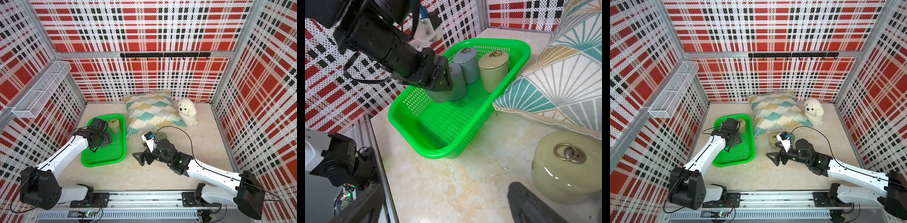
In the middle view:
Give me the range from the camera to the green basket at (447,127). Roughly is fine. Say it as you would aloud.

Forty centimetres

